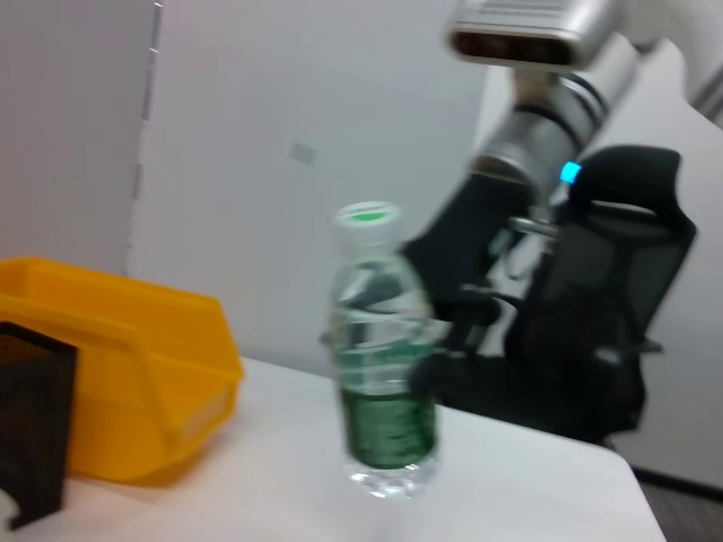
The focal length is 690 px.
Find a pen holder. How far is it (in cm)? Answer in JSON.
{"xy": [28, 424], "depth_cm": 41.1}
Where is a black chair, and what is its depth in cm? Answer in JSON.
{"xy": [611, 306], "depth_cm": 212.8}
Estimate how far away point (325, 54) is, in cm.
81.4
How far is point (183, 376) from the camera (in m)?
0.595
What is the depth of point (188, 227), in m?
0.864
